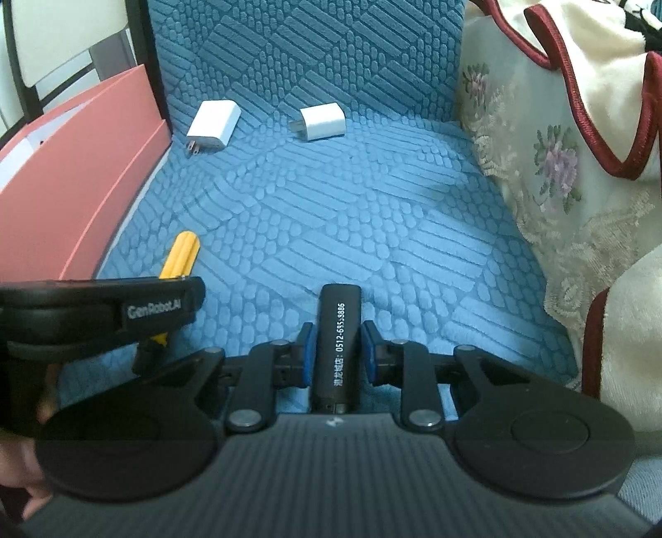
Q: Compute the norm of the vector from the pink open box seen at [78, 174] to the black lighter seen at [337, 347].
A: 26 centimeters
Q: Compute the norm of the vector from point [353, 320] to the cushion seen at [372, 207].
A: 12 centimeters
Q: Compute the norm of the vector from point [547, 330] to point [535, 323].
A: 1 centimeter
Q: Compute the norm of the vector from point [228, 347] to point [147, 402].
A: 11 centimeters
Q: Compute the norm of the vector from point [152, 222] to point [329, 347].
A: 21 centimeters
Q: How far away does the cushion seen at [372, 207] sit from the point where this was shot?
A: 24 centimeters
